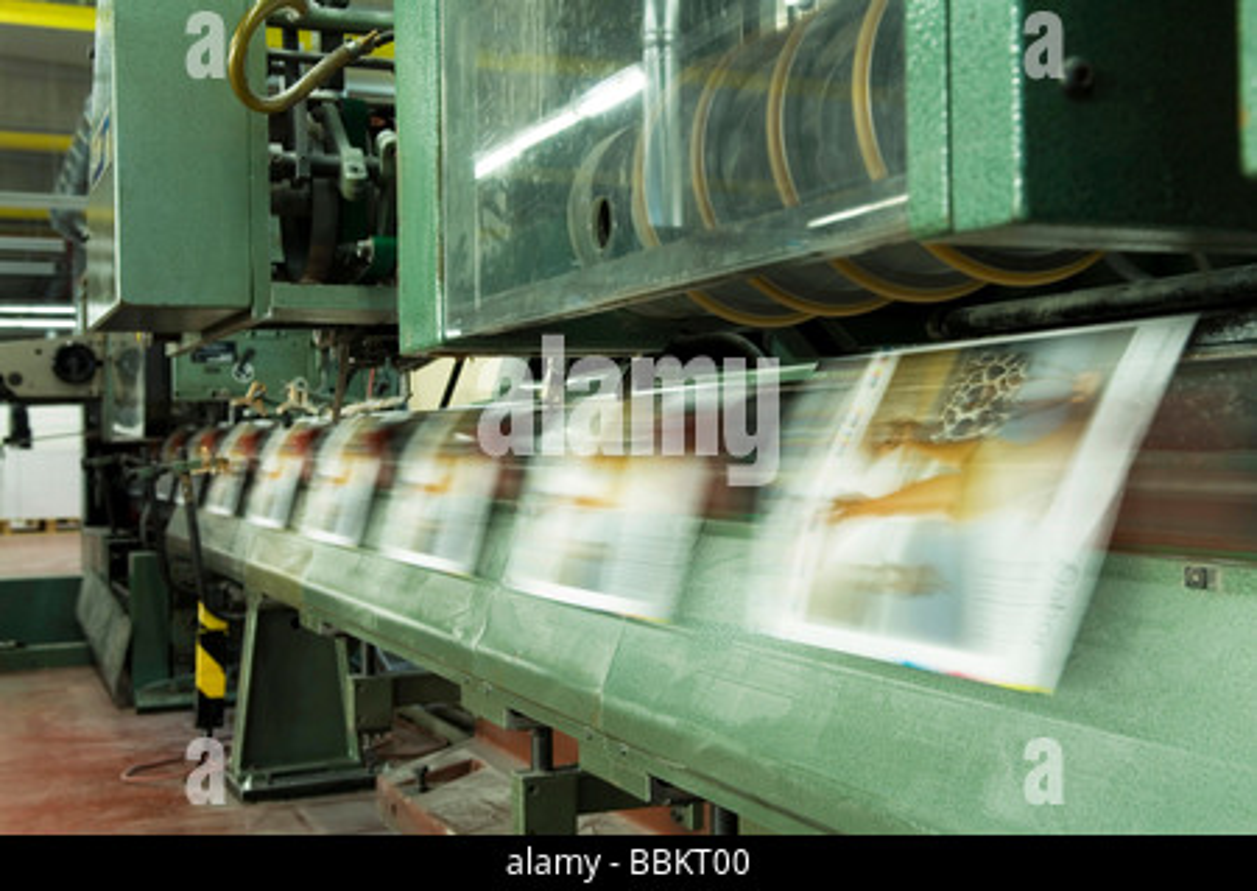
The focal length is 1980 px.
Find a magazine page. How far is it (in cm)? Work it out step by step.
Position in the image: (959, 498)
Edges: (769, 632), (1194, 319)
Apparent size = sqrt((1194 - 769)^2 + (632 - 319)^2) = 528 px
True size: about 34.0 cm
Depth = focal length * true size / apparent size = 1980 * 34.0 / 528 = 127.5 cm
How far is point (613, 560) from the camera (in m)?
1.470
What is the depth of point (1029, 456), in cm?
125.5
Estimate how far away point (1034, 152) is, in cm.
112.8
